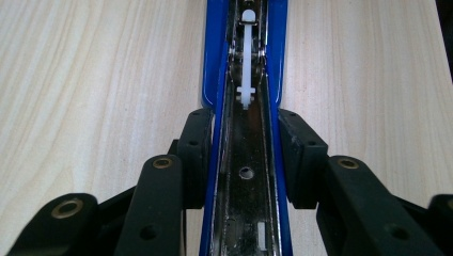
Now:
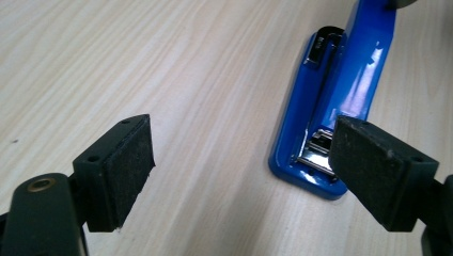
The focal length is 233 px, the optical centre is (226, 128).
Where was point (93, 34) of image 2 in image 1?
out of view
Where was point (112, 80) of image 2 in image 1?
[21, 78]
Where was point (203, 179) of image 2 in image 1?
[145, 141]
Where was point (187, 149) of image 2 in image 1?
[121, 119]
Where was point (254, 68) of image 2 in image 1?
[165, 16]
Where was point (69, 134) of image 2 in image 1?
out of view
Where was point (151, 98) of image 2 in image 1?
[68, 83]
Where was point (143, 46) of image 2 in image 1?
[41, 31]
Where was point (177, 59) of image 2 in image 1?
[82, 33]
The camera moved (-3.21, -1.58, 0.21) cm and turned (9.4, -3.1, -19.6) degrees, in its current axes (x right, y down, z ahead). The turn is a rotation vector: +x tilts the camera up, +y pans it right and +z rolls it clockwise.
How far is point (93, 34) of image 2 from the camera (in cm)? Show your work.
In image 1: out of view, so can't triangulate
Estimated depth ≈ 18.3 cm
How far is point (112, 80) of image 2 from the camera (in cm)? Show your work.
In image 1: (21, 78)
Lens distortion: small
With the camera's turn undone = (21, 78) rotated by (-9.4, 3.1, 19.6) degrees = (70, 60)
Shift in x = 70 − 112 = -42 px
Pixels from centre = 70 − 226 = -156 px
Depth = (focal length × move right − pixels from centre × move ahead) ÷ shift = (233 × (-3.21) − (-156) × 0.21) ÷ (-42) = (-747.93 − (-32.76)) ÷ (-42) = -715.17 ÷ (-42) = 17.0 cm
